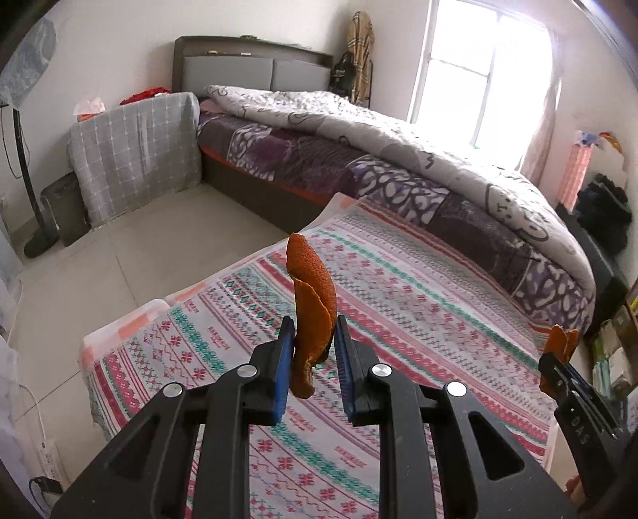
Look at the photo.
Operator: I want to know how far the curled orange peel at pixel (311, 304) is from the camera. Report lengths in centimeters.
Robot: Approximately 11.0 centimeters.
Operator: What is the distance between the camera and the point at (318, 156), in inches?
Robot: Approximately 27.3 inches.
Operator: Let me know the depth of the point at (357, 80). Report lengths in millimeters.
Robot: Approximately 1960 millimeters.
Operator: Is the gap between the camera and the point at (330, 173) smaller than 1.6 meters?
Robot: Yes.
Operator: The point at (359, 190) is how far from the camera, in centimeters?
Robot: Approximately 61.8 centimeters.
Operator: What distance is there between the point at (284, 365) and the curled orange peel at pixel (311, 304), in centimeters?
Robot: Approximately 3.2 centimeters.
